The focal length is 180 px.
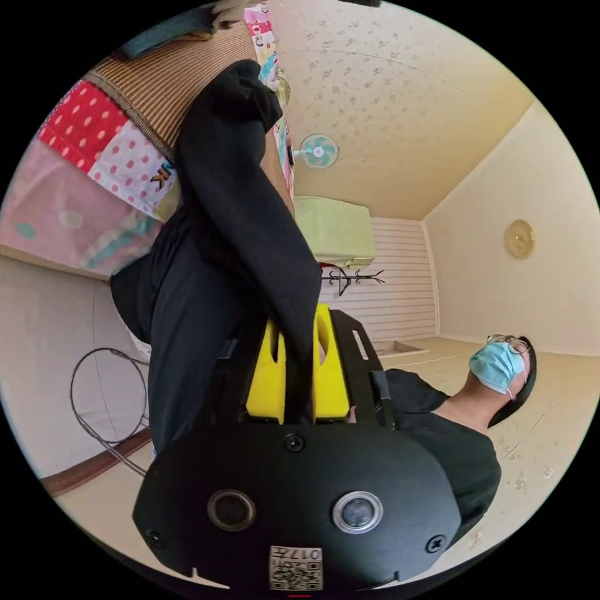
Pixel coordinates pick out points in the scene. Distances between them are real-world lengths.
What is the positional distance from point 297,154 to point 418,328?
128.66 inches

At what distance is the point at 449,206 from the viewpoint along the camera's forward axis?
2.010 m

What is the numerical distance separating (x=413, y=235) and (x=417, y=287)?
99.9 centimetres

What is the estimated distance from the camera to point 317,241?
2.405 meters

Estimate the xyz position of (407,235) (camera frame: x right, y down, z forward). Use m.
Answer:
(1.950, -1.332, 2.819)

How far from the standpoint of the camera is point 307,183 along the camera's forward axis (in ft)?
6.846

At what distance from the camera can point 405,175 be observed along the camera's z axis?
1.798 meters

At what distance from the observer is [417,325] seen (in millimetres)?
2841

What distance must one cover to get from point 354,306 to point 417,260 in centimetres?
152.6

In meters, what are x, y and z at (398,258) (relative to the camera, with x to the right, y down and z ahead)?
(1.691, -0.868, 2.823)

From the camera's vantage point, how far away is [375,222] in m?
2.821

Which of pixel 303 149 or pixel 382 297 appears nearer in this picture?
pixel 303 149

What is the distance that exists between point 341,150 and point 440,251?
93.45 inches

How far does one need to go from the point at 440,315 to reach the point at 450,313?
0.277m

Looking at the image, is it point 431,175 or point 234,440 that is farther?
point 431,175

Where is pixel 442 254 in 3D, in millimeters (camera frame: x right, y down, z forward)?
(2442, -919, 2452)

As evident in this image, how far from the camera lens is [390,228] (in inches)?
111.09

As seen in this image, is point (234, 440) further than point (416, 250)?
No

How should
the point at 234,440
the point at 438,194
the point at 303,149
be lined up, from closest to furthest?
the point at 234,440
the point at 303,149
the point at 438,194

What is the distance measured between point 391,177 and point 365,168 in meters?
0.428

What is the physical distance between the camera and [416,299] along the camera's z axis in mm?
2831

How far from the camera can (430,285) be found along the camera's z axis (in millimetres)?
2822

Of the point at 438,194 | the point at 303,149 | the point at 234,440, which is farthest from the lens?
the point at 438,194
